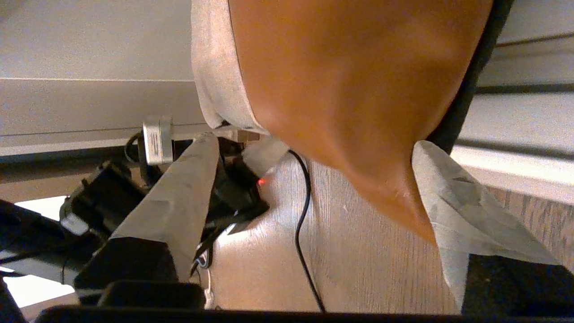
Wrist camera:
* **distance from camera to point <76, 92>:** 0.475 metres
* **real distance point <541, 136> to point <318, 225>:** 0.402 metres
* **direct distance point <32, 137>–point <91, 130>:** 0.078 metres
* **direct distance point <76, 92>–point <546, 76>:** 0.592 metres
* **depth to point <91, 130>:** 0.484 metres
